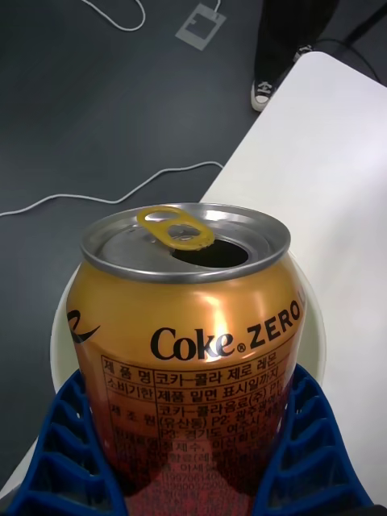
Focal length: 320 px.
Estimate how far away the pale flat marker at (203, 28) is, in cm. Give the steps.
Actual span: about 16.2 cm
Opposite edges: (188, 17), (214, 36)
Span in the image = sqrt((214 - 188)^2 + (36 - 17)^2) = 32 px
Depth = focal length * actual span / span in the image = 320 * 16.2 / 32 = 162.0 cm
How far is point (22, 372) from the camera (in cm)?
117.4
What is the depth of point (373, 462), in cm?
44.7
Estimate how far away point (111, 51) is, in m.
1.476
